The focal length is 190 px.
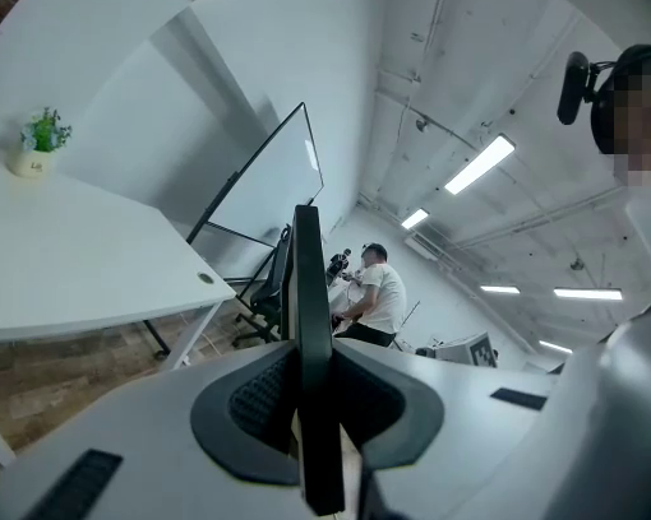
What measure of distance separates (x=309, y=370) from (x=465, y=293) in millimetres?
6325

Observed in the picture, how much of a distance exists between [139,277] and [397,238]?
213.58 inches

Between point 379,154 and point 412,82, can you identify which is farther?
point 379,154

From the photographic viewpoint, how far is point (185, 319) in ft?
4.142

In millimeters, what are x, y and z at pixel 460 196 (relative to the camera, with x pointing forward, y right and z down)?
(2920, 2369, -1060)

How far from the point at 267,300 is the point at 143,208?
125.1cm

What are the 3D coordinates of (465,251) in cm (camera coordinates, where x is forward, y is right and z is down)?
(436.8, 355.3, -16.6)

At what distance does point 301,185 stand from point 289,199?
17.8 cm

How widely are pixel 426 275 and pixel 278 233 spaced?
4.573m

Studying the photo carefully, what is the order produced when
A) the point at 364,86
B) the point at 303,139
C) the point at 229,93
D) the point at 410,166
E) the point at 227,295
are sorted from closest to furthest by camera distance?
the point at 227,295, the point at 229,93, the point at 303,139, the point at 364,86, the point at 410,166

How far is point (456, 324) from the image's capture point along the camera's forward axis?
4.795 meters

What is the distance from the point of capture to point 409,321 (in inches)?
193.41

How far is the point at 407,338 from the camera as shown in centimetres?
486.2

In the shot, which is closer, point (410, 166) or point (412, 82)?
point (412, 82)

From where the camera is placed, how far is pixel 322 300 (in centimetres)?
10.3

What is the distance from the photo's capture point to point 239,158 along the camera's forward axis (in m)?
1.168

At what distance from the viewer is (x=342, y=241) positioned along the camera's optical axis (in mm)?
5155

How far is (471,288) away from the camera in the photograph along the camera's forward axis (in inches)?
186.87

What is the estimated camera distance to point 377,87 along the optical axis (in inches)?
69.64

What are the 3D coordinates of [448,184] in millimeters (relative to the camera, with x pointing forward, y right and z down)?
(2224, 1646, -974)

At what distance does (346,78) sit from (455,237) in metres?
4.230

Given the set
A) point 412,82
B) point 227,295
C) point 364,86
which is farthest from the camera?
point 364,86

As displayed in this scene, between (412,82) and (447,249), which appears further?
(447,249)
